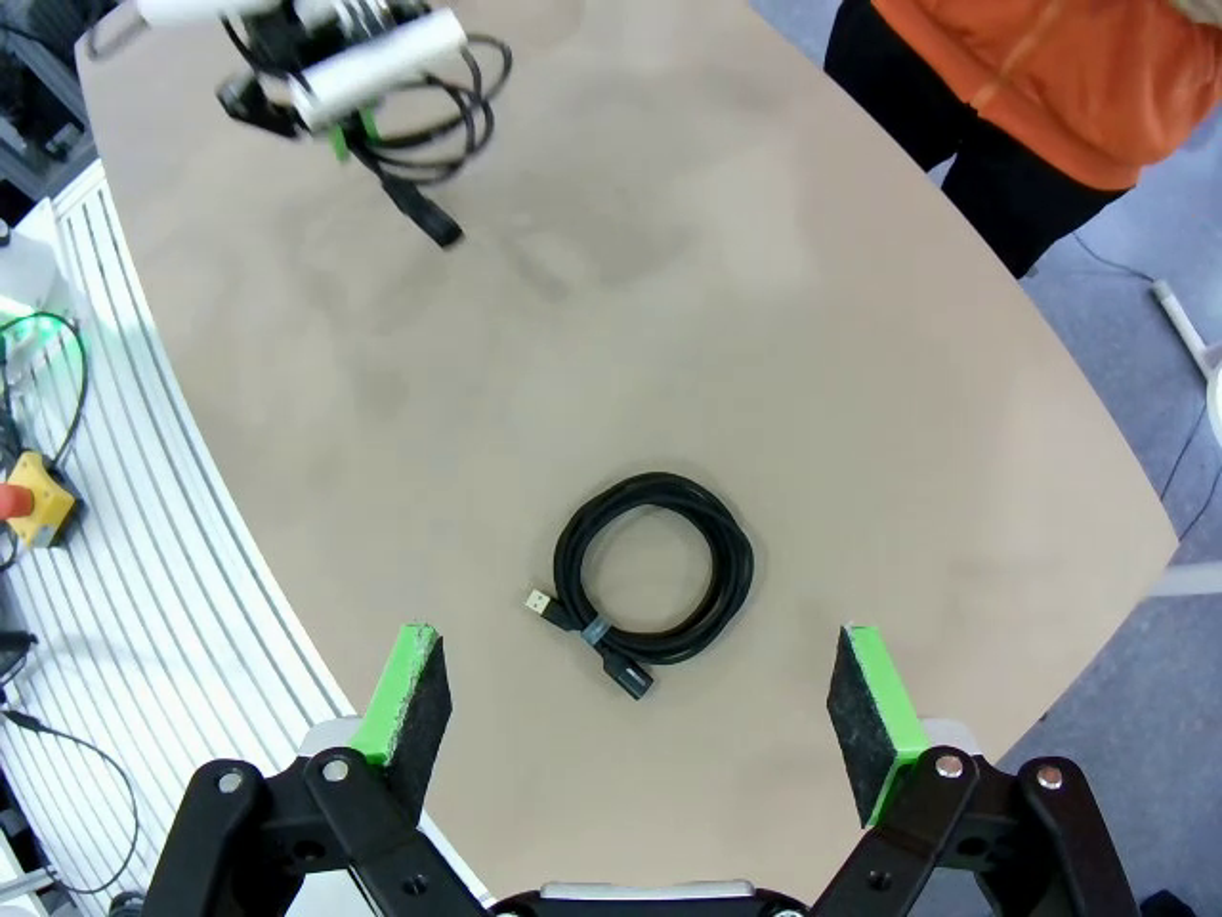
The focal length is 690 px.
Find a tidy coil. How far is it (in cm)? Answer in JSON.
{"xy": [650, 587], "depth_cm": 44.8}
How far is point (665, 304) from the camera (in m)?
0.482
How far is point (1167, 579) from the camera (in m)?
0.781
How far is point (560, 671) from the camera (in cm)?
43.9
